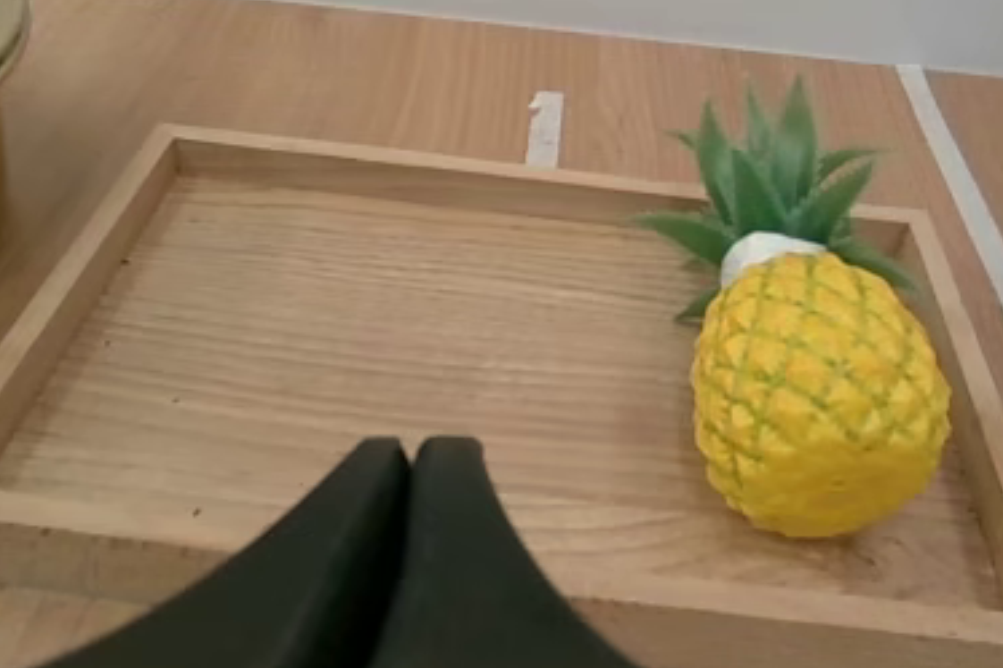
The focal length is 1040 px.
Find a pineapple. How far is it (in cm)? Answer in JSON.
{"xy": [816, 382], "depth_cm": 22.2}
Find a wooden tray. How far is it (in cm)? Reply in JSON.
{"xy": [269, 301], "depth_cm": 30.6}
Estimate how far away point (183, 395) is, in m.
0.274
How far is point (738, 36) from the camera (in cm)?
47.9
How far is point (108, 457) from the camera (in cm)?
25.5
